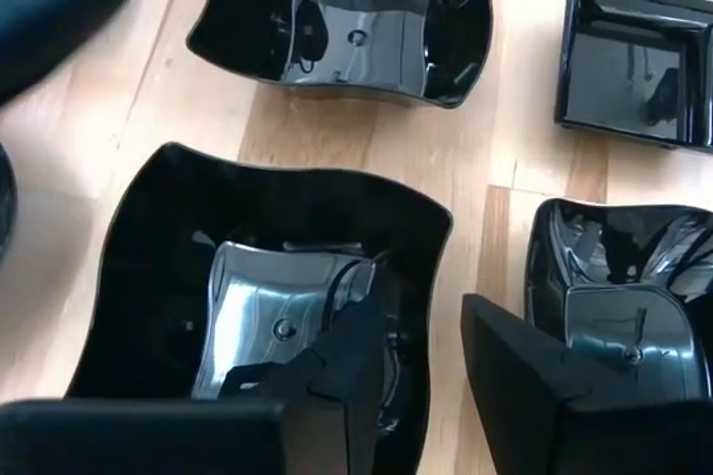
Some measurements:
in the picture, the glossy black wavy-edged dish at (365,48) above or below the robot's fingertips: Above.
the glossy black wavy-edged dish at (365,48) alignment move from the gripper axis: 19 mm left / 69 mm up.
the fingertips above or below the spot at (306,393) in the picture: Above.
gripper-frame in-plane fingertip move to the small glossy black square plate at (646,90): 87 mm right / 55 mm up.
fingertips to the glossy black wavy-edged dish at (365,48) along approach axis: 82 mm.
